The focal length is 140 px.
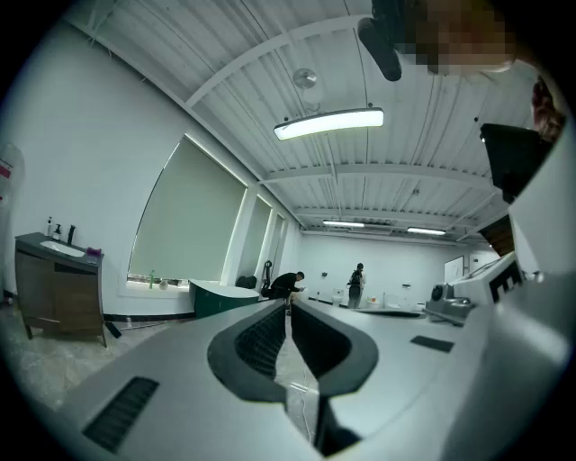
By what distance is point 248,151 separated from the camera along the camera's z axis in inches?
89.13

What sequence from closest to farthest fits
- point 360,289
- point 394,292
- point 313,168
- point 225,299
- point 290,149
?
point 225,299
point 290,149
point 313,168
point 360,289
point 394,292

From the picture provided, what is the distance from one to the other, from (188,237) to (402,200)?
433.0 centimetres

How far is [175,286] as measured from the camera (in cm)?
161.8

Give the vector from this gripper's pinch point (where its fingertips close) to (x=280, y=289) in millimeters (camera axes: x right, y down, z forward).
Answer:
(-162, 1222, 2766)

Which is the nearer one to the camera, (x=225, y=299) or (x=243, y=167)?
(x=225, y=299)

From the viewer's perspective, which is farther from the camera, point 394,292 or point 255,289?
point 394,292

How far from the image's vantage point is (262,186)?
3.12 metres

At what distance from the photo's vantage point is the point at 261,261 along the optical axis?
11.238 feet

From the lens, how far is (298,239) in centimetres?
516.5

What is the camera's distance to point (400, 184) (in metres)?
2.15

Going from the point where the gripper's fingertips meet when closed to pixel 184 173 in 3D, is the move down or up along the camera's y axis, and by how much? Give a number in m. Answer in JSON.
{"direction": "up", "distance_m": 0.920}

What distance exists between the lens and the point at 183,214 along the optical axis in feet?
5.59

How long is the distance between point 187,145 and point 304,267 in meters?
4.84

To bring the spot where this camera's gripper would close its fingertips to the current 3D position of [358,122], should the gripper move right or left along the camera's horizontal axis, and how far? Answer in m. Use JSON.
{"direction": "right", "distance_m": 0.723}

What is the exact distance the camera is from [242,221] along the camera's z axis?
2.66 meters

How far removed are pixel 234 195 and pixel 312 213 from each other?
2.41m

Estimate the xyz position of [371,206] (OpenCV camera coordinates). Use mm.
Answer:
(2233, -676, 3257)

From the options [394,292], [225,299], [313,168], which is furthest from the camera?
[394,292]

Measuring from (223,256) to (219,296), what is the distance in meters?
1.16

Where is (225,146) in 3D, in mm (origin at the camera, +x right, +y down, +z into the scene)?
(-1077, -1496, 2023)

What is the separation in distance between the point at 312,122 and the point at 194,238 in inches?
88.82

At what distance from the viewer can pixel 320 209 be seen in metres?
4.05

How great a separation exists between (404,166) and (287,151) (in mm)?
1985

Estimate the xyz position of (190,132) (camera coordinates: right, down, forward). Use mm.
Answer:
(-1405, -1442, 1461)

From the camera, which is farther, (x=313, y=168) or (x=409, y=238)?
(x=409, y=238)

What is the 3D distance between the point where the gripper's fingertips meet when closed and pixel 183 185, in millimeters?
2291
